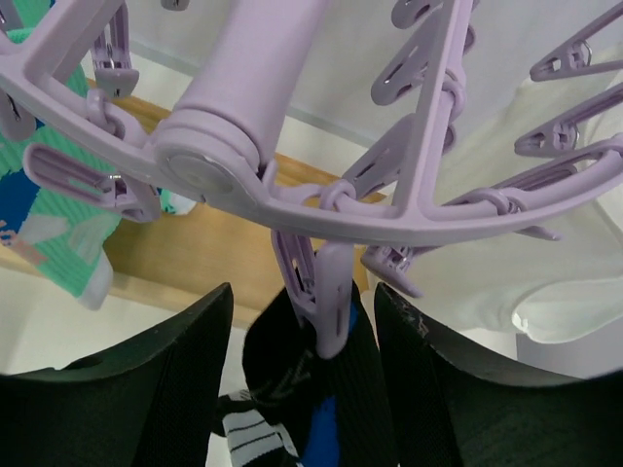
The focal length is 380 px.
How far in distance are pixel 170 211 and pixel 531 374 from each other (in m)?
0.472

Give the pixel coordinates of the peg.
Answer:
[317,291]

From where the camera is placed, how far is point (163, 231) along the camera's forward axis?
483 millimetres

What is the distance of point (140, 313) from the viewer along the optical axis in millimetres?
445

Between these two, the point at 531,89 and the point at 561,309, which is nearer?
the point at 561,309

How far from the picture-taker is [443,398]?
0.073 meters

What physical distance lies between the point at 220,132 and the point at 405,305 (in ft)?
0.244

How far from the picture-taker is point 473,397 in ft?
0.197

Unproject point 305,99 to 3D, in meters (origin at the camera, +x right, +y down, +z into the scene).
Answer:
(-0.010, -0.228, 0.634)

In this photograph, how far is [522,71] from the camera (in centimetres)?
51.4

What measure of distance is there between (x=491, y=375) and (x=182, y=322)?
2.92 inches

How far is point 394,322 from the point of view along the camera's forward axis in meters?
0.111

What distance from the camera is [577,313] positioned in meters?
0.254

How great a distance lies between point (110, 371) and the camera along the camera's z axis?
0.067 meters

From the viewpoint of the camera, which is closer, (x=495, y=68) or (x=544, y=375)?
(x=544, y=375)

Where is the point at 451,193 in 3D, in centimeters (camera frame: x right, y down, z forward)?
(15.2, -4.7, 41.4)

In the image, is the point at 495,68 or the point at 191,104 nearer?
the point at 191,104

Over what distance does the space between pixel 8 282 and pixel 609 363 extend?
785 millimetres
